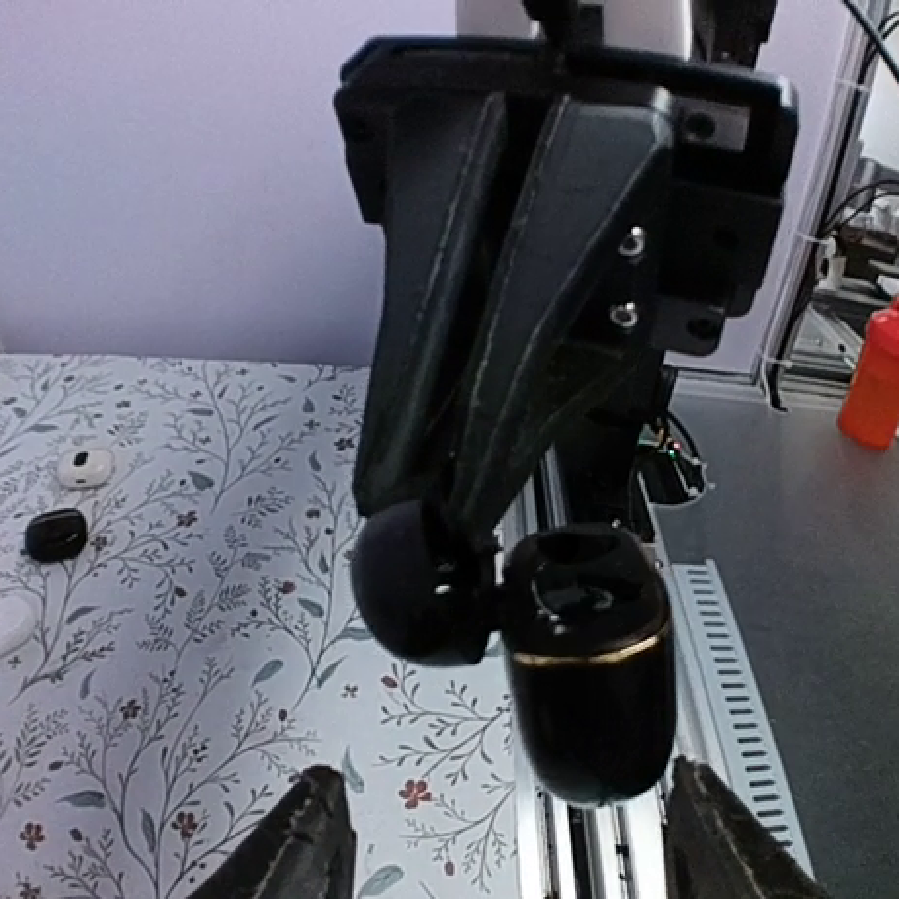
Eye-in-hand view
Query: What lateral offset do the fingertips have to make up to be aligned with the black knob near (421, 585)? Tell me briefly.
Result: Something like 0.4 in to the left.
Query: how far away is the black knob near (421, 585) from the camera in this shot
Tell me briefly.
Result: Estimated at 3.0 in.
